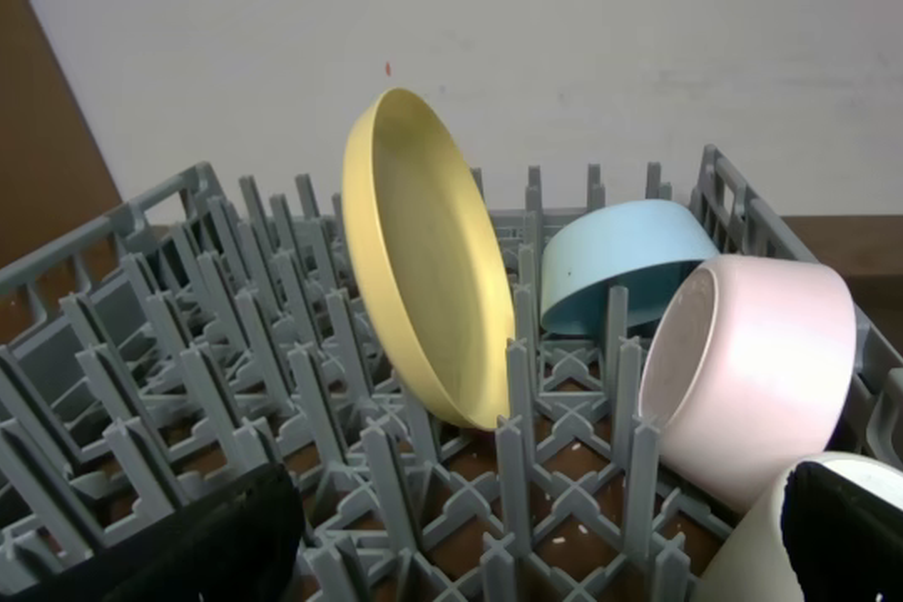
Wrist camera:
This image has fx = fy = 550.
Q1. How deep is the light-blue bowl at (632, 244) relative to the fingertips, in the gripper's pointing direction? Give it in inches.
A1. 8.3 inches along the approach axis.

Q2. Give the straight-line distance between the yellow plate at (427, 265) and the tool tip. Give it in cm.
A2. roughly 23.6 centimeters

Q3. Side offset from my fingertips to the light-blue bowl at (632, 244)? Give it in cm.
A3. Approximately 5.4 centimeters right.

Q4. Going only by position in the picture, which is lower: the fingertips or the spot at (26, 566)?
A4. In the picture, the spot at (26, 566) appears lower than the fingertips.

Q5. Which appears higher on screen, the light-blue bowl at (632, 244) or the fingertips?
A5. The light-blue bowl at (632, 244) is higher in the shot.

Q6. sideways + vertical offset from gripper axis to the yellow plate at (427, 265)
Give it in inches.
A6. Move the gripper 2.4 inches left and 1.9 inches down.

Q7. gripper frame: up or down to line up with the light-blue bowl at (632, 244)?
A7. Move down.

